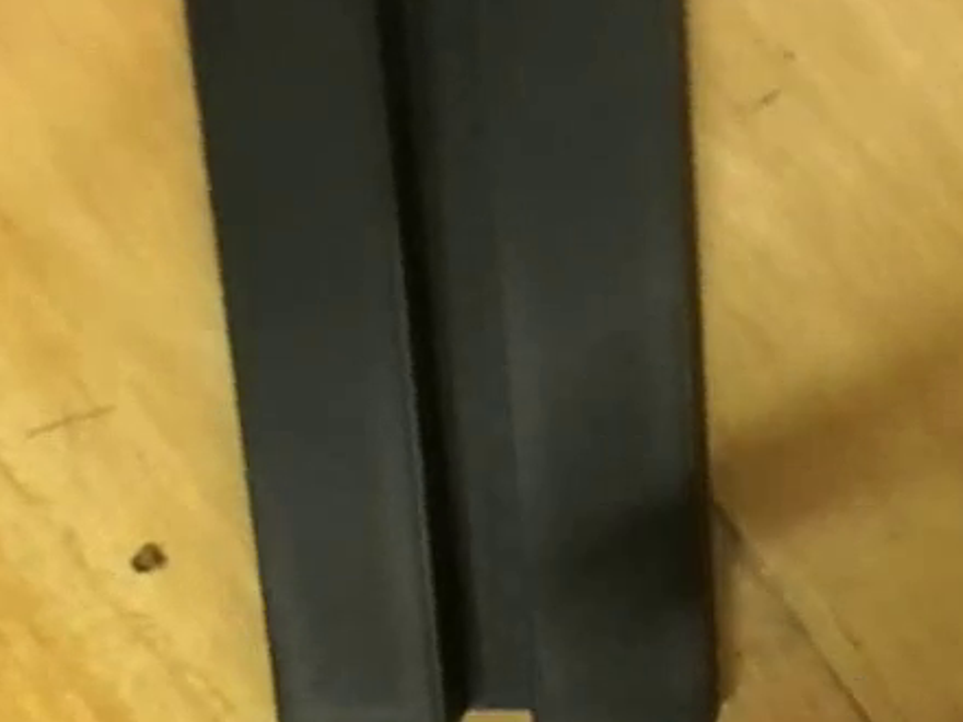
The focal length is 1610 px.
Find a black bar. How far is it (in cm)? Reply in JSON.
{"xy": [469, 250], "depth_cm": 21.1}
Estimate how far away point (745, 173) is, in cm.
21.3
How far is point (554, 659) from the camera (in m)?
0.224
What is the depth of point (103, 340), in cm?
23.4
